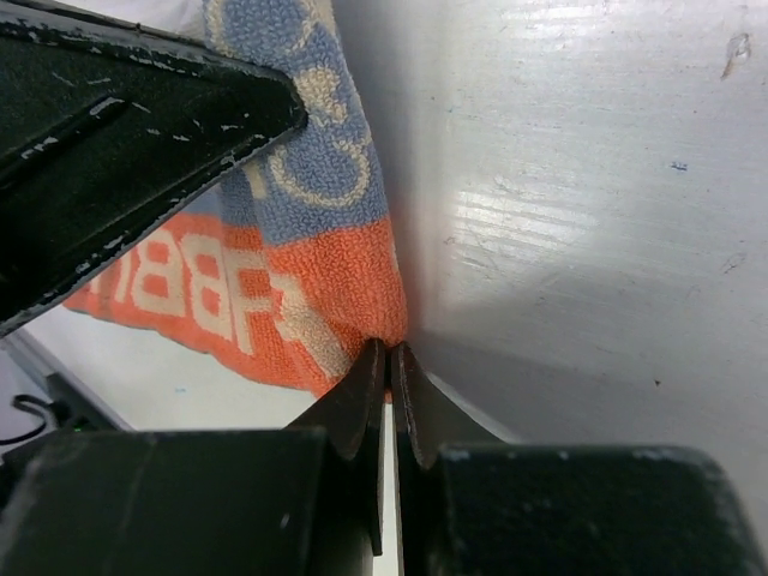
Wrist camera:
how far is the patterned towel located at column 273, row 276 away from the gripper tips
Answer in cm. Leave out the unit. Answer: 4.3
